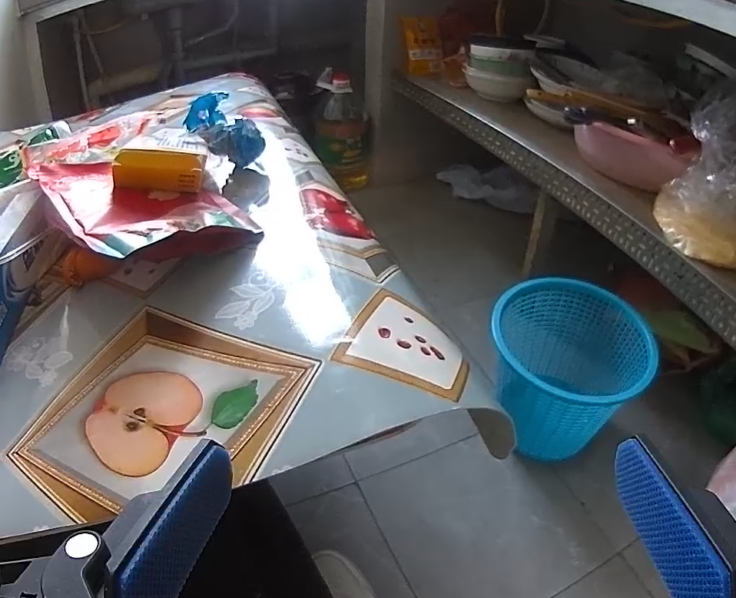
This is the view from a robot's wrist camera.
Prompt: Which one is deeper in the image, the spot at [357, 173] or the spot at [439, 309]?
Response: The spot at [357, 173] is further away.

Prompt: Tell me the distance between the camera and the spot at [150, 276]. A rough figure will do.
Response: 308 millimetres from the camera.

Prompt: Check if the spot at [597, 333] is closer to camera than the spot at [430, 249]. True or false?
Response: true

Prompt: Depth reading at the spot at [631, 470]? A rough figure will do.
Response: I'd estimate 93 millimetres.

